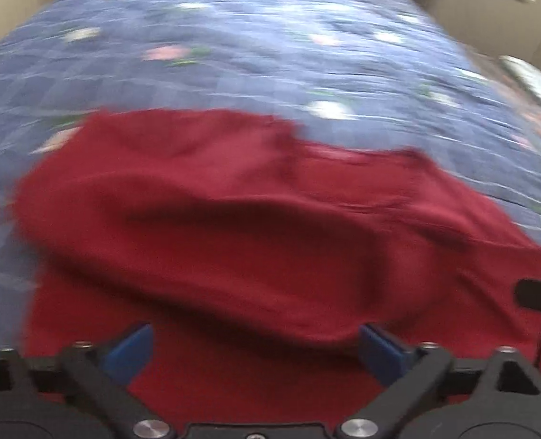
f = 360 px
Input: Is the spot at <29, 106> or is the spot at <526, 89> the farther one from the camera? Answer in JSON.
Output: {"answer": "spot at <526, 89>"}
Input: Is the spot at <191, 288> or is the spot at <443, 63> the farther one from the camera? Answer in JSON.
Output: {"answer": "spot at <443, 63>"}
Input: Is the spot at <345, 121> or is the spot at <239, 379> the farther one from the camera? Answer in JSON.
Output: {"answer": "spot at <345, 121>"}
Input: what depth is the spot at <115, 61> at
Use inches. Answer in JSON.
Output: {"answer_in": 15.3}
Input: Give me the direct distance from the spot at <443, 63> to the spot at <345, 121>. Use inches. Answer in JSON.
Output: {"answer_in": 17.4}
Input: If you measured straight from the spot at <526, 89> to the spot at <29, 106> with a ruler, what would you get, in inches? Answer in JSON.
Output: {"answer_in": 57.0}
